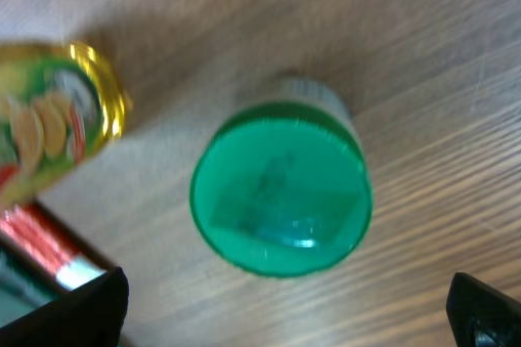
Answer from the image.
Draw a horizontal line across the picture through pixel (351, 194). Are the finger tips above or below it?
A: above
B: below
B
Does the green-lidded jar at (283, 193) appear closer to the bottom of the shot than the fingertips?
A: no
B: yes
A
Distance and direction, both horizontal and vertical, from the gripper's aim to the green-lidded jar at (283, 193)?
2 millimetres to the left; 15 millimetres up
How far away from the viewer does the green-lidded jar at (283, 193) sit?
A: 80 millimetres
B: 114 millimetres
B
